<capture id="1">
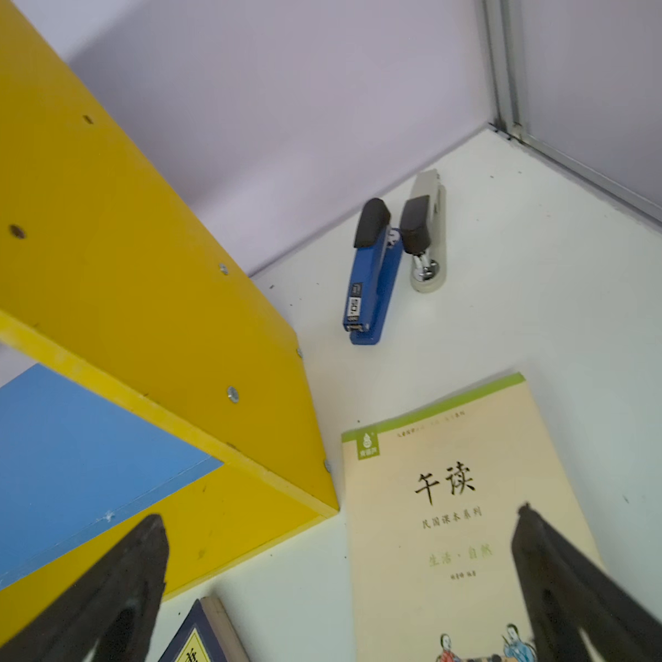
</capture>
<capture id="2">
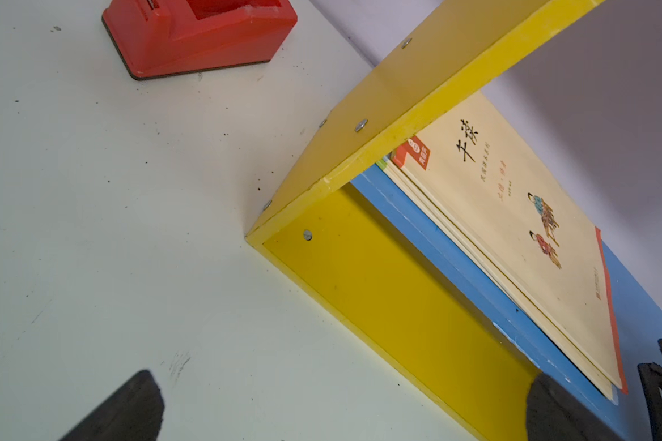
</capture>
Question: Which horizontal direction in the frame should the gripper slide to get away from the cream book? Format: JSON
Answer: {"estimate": "left"}

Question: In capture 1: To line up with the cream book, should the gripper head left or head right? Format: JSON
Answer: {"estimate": "right"}

